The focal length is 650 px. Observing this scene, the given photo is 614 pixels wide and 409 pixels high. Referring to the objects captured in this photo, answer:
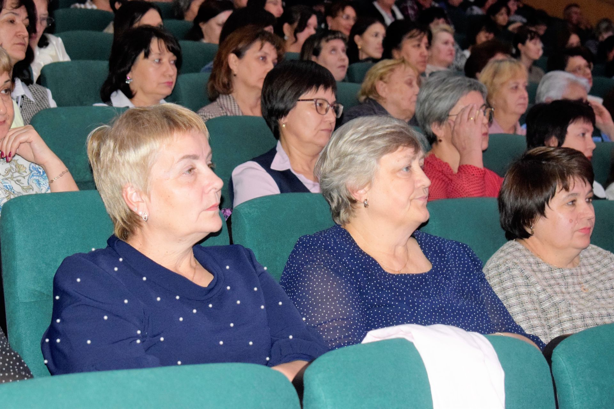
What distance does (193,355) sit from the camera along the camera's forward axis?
1.37m

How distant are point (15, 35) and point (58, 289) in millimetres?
1894

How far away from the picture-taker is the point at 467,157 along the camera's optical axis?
2.71 metres

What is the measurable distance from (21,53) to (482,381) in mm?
2487

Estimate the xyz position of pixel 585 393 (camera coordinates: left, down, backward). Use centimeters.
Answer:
(-52, 35, -121)

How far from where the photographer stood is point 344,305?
1.58 m

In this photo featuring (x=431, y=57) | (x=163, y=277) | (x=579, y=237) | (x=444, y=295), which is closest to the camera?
(x=163, y=277)

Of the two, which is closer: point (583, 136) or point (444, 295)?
point (444, 295)

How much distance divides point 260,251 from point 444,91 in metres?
1.50

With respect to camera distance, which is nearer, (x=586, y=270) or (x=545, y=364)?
(x=545, y=364)

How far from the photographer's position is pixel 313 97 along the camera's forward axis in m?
2.56

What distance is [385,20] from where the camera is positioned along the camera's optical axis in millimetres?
6125

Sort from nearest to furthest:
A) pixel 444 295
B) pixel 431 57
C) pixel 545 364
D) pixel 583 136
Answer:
pixel 545 364
pixel 444 295
pixel 583 136
pixel 431 57

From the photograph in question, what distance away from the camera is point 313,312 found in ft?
5.20

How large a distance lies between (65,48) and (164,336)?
9.58ft

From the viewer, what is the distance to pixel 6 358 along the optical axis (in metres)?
1.16

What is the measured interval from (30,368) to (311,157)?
143cm

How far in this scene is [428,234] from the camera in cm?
198

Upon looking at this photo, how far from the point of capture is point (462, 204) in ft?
7.11

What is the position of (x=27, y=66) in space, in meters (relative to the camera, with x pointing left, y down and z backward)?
(1.36, -0.67, -3.15)

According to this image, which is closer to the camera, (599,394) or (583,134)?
(599,394)

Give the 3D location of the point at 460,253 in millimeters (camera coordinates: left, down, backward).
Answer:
(-449, 144, -1896)

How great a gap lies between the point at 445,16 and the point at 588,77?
1.62m
